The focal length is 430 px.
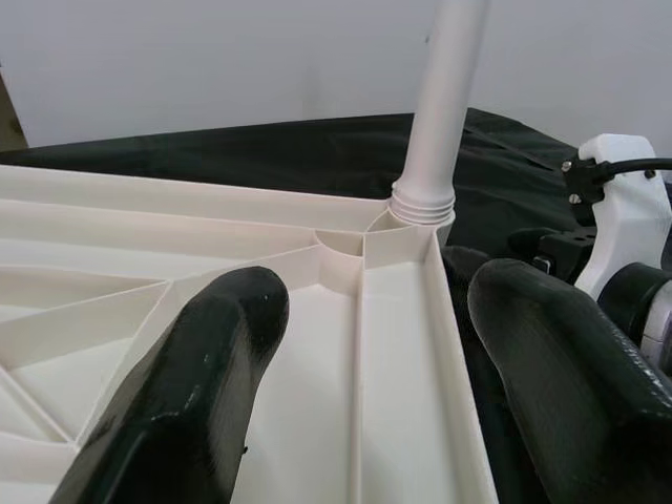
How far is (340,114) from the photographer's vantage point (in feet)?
1.882

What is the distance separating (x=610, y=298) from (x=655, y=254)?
0.035 m

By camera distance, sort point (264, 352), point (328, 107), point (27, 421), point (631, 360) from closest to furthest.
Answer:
point (631, 360) → point (264, 352) → point (27, 421) → point (328, 107)

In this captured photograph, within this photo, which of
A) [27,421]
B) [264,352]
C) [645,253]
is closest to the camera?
[264,352]

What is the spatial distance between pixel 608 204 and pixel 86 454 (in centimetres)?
24.8

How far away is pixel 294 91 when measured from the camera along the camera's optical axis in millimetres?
536

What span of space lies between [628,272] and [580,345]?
19.8 cm

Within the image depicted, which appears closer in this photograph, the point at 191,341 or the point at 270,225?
the point at 191,341

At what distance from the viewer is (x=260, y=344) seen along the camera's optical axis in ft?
0.270

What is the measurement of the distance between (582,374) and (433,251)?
21.1 cm

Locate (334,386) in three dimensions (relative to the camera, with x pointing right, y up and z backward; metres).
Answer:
(-0.002, -0.062, -0.195)

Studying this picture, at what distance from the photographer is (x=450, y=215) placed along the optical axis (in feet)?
1.000

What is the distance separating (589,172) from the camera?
0.224 m

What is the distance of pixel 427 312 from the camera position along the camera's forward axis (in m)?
0.241

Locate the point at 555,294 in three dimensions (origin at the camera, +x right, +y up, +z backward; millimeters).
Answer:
(38, -8, -74)

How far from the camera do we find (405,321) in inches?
9.18

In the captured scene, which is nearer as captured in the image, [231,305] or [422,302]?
[231,305]

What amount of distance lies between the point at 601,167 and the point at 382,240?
12.6 cm

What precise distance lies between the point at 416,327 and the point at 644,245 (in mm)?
129

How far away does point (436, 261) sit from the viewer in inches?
10.24

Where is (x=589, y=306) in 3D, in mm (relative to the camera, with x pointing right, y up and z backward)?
(42, -9, -71)

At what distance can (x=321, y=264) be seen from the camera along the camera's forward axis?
0.853ft

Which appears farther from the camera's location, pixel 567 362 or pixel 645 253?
pixel 645 253
